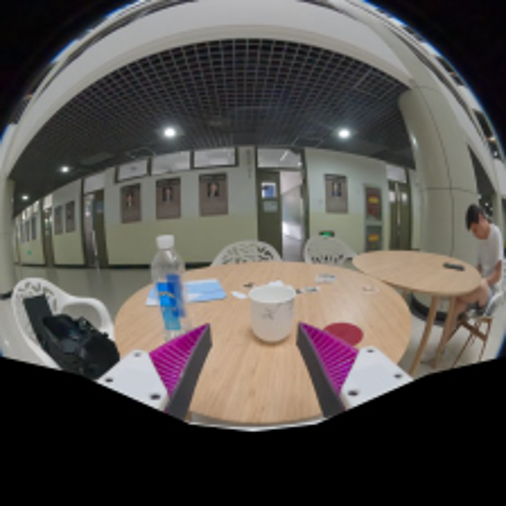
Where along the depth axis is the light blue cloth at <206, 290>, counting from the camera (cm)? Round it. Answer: Approximately 69 centimeters.
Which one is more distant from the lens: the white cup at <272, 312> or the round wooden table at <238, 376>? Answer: The white cup.
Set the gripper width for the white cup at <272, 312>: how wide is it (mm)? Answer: Approximately 77 millimeters.
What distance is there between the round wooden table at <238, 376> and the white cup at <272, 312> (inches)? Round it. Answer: Approximately 5 inches.
